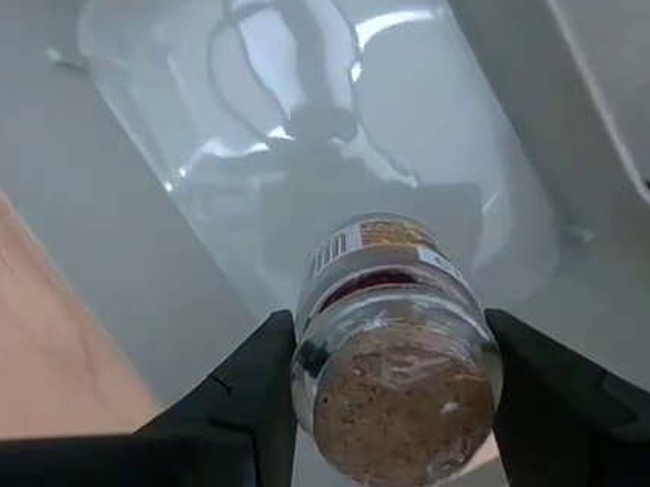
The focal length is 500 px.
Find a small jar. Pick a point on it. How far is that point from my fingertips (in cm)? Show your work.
Where the fingertips would meet: at (392, 334), depth ≈ 10.9 cm
Small jar: at (395, 363), depth ≈ 7.7 cm
Forward = object depth - fingertip depth = 7.7 - 10.9 = -3.2 cm
Right of the fingertips ≈ -0.3 cm
Down from the fingertips ≈ -0.1 cm
Distance = √(forward² + right² + down²) = √((-3.2)² + (-0.3)² + (-0.1)²) = 3.2 cm
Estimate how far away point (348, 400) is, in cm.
7.9
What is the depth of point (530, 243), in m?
0.19
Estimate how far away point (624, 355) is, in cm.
14.0
